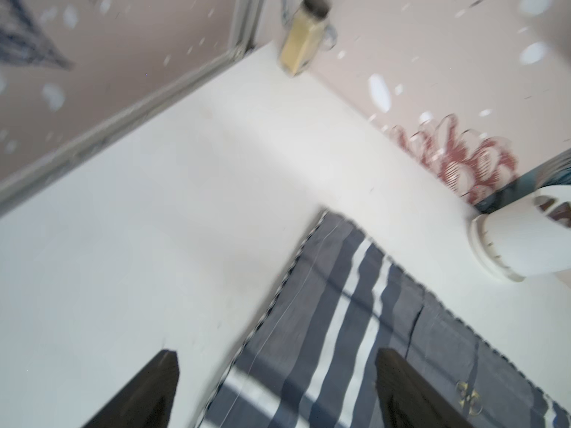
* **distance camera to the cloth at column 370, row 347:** 11.2 inches
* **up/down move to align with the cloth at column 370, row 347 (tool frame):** down: 6.5 inches
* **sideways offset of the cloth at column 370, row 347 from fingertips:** right: 4.1 inches
